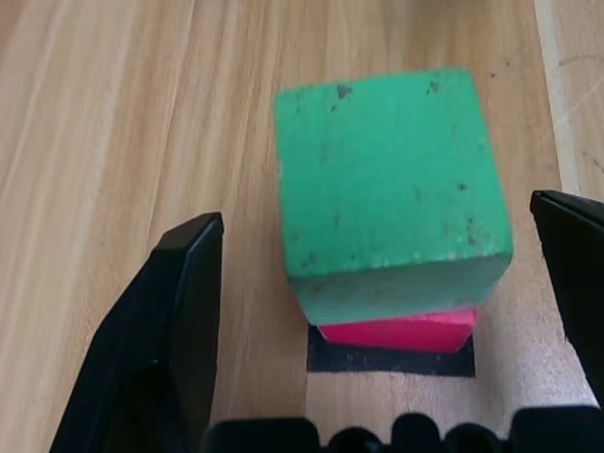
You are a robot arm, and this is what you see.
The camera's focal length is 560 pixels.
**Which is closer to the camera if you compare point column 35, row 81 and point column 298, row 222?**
Point column 298, row 222.

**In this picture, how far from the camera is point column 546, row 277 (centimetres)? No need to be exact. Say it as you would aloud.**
Seventeen centimetres.

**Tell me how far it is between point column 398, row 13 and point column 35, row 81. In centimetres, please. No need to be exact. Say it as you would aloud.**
Fifteen centimetres.

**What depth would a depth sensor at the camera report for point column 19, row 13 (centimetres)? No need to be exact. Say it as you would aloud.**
Twenty-four centimetres.

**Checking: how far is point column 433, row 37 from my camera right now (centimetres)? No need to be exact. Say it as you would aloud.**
Twenty-one centimetres.

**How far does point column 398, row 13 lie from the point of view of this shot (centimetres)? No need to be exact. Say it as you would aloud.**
Twenty-two centimetres.

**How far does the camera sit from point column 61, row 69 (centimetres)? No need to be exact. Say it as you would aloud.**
Twenty-three centimetres.

